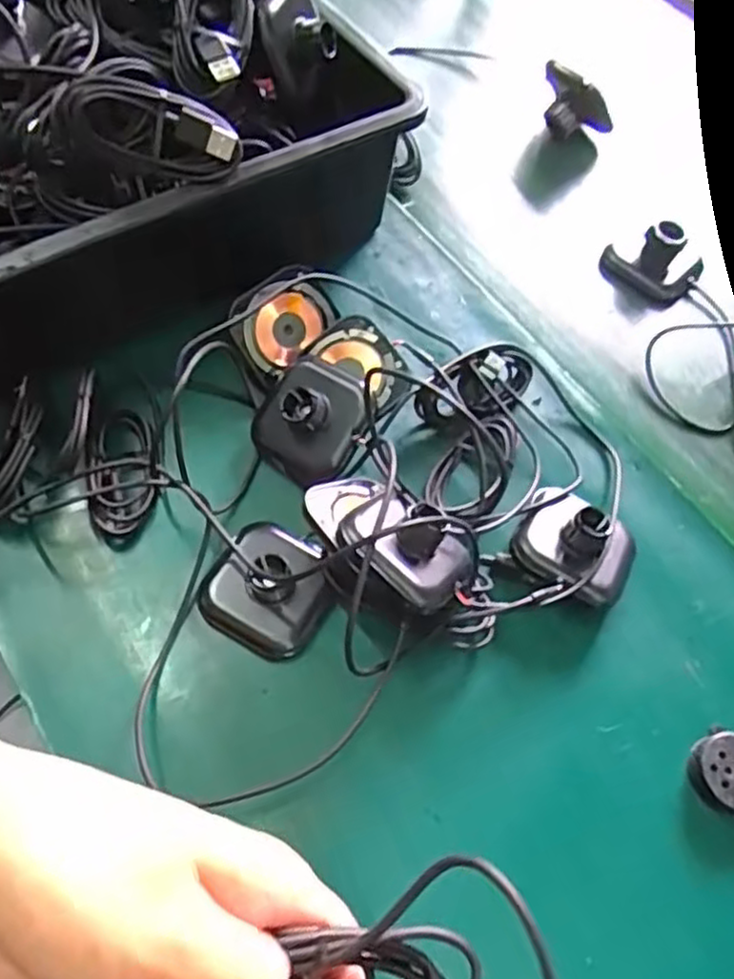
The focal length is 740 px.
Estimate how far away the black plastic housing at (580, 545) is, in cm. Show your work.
Endpoints: (520, 521), (627, 579)
True span ≈ 6.1 cm
Apparent span = √((627 - 520)² + (579 - 521)²) = 122 px
Depth = focal length × true span / apparent span = 740 × 6.1 / 122 = 37.0 cm
